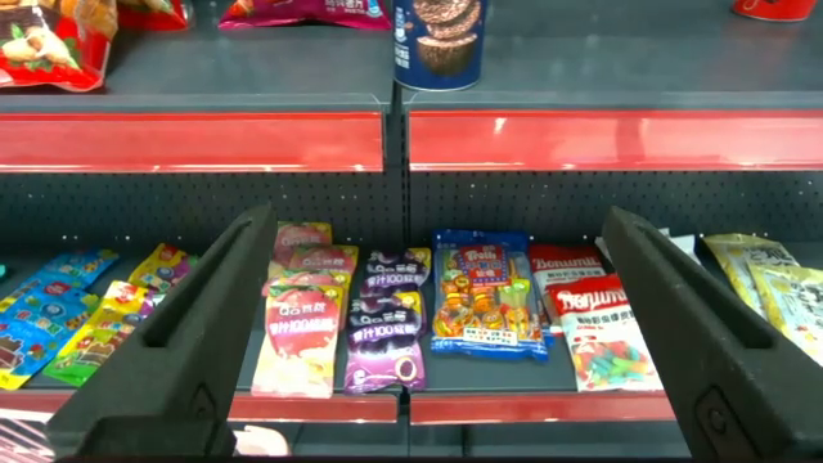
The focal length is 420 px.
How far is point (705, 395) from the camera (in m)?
0.081
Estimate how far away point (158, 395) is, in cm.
6.4
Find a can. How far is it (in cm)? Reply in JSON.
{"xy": [439, 25], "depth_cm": 26.6}
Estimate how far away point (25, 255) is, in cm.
75.1
